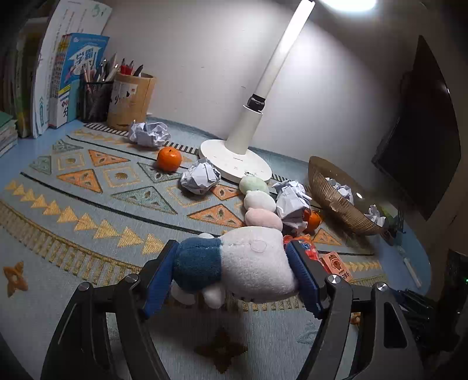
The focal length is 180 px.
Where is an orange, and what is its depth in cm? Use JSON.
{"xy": [169, 157], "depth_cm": 24.8}
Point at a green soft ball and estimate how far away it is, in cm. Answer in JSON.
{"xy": [249, 182], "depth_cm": 27.3}
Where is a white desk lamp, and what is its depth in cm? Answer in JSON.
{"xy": [231, 157], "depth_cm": 34.9}
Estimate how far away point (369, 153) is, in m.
0.473
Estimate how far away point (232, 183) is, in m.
0.307
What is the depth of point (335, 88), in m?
0.356
